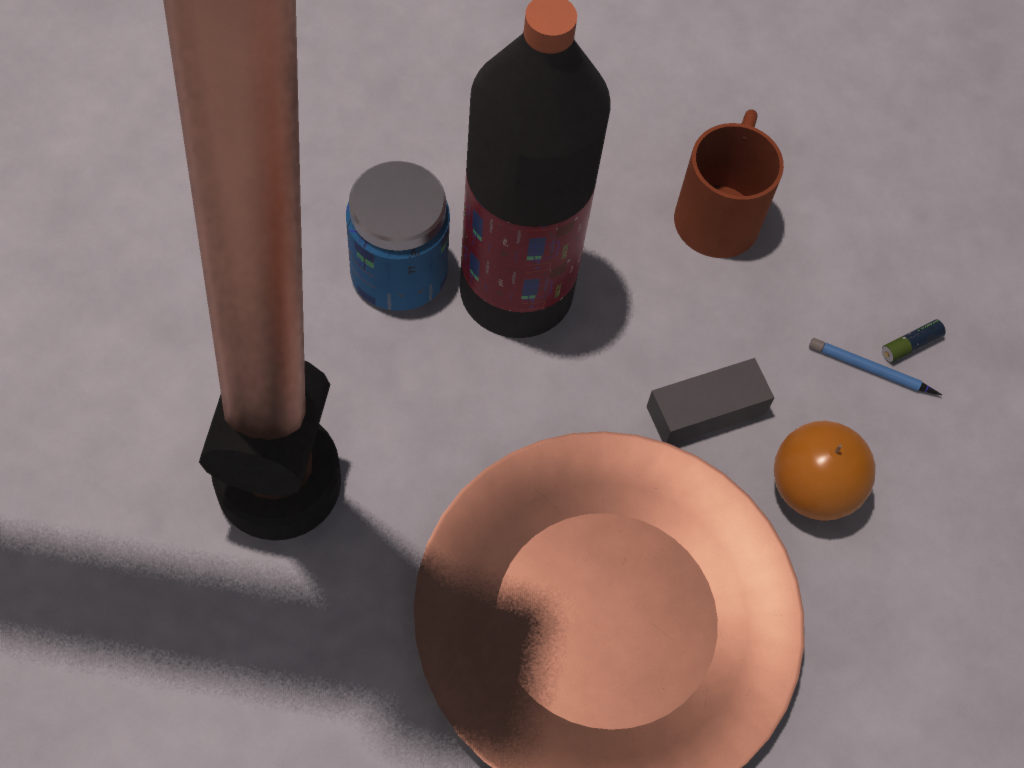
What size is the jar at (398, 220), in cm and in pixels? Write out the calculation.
Physical size ≈ 11.4 cm
Edges: (398, 161), (398, 310)
Apparent size = 310 − 161 = 149 px
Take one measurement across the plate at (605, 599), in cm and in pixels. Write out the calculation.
Physical size ≈ 26.4 cm
Edges: (414, 599), (801, 599)
Apparent size = 801 − 414 = 387 px
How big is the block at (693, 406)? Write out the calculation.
Physical size ≈ 8.8 cm
Edges: (653, 420), (767, 383)
Apparent size = √((767 − 653)² + (420 − 383)²) = 120 px
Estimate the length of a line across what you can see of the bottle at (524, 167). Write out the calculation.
Physical size ≈ 8.5 cm
Edges: (467, 164), (597, 172)
Apparent size = √((597 − 467)² + (172 − 164)²) = 130 px
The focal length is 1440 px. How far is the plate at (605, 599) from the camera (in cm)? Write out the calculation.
Depth = focal length × physical size ÷ apparent size = 1440 × 26.4 ÷ 387 = 98.2 cm
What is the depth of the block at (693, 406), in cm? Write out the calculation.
Depth = focal length × physical size ÷ apparent size = 1440 × 8.8 ÷ 120 = 105.6 cm
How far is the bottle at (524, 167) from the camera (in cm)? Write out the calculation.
Depth = focal length × physical size ÷ apparent size = 1440 × 8.5 ÷ 130 = 94.2 cm
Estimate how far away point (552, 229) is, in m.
0.953
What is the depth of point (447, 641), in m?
0.961
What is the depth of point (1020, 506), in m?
1.047
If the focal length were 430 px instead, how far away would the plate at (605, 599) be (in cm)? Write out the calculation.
Depth = focal length × physical size ÷ apparent size = 430 × 26.4 ÷ 387 = 29.3 cm
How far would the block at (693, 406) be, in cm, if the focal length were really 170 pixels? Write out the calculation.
Depth = focal length × physical size ÷ apparent size = 170 × 8.8 ÷ 120 = 12.5 cm
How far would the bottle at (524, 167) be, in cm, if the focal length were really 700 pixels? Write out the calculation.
Depth = focal length × physical size ÷ apparent size = 700 × 8.5 ÷ 130 = 45.8 cm
